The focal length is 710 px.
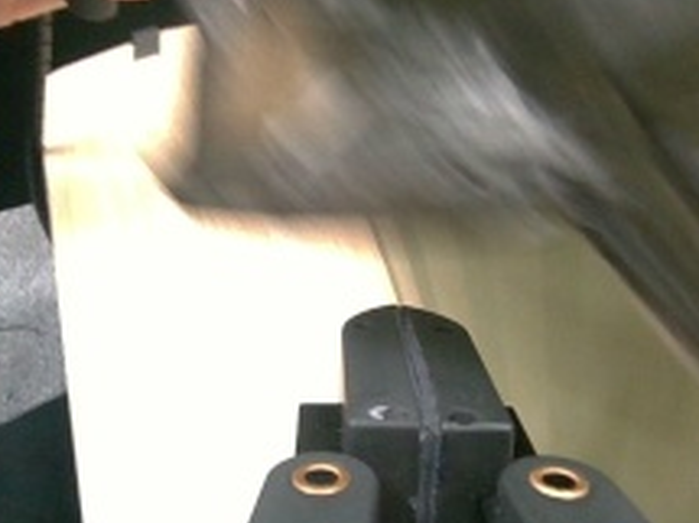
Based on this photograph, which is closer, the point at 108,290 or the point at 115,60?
the point at 108,290

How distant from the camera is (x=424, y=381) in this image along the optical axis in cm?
8.7

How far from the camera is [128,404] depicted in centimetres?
28.1

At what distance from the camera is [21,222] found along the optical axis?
164.3 cm

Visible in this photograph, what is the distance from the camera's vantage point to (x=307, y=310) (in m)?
0.30

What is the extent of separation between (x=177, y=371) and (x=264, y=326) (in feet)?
0.14

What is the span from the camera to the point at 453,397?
3.28 inches

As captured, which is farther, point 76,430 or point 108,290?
point 108,290

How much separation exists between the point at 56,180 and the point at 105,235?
3.07 inches

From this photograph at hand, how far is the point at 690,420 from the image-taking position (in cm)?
23.1

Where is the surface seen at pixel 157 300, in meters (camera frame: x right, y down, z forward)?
(-0.089, 0.018, 0.325)

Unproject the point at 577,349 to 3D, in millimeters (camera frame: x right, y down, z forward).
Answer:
(83, 33, 260)

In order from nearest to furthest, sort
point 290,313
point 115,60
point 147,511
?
point 147,511, point 290,313, point 115,60

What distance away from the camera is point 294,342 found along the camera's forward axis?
11.37 inches

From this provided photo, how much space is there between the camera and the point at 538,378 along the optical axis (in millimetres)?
253

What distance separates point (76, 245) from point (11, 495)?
13.0cm
